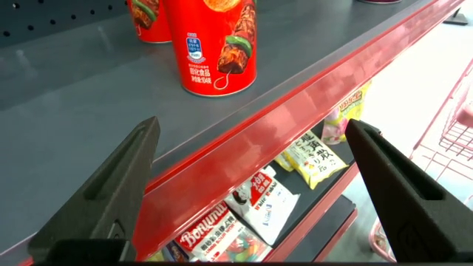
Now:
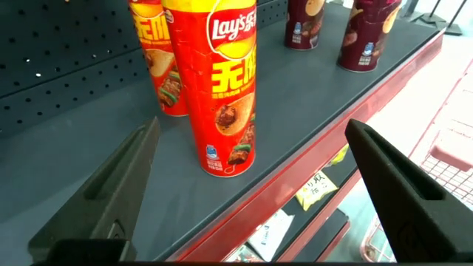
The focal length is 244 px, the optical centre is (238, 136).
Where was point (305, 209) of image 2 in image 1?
[312, 187]
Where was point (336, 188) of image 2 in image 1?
[346, 165]
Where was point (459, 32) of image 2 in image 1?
[464, 21]
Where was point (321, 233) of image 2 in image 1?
[326, 222]
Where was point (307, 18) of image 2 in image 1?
out of view
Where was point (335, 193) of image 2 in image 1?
[342, 174]
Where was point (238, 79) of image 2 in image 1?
out of view
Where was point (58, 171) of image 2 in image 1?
out of view
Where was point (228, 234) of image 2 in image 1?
[217, 165]
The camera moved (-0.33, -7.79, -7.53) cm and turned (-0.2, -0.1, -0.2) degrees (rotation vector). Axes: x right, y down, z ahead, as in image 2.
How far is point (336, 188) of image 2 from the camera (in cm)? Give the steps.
In image 1: (346, 165)
Lens distortion: small
Corrected for the turn = (346, 165) rotated by (0.2, 0.1, 0.2) degrees = (346, 165)
Parallax in y = 165 - 188 = -23 px
Pixels from centre = 165 - 136 = 29 px
Depth = (focal length * move down - pixels from centre * move ahead) / parallax = (244 * (-7.79) - 29 * (-7.53)) / (-23) = (-1900.76 - (-218.37)) / (-23) = -1682.39 / (-23) = 73.1 cm
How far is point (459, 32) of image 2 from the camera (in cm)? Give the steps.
In image 1: (464, 21)
Lens distortion: small
Corrected for the turn = (464, 21) rotated by (0.2, 0.1, 0.2) degrees = (466, 21)
Parallax in y = 21 - 32 = -11 px
Pixels from centre = 21 - 136 = -115 px
Depth = (focal length * move down - pixels from centre * move ahead) / parallax = (244 * (-7.79) - (-115) * (-7.53)) / (-11) = (-1900.76 - 865.95) / (-11) = -2766.71 / (-11) = 251.5 cm
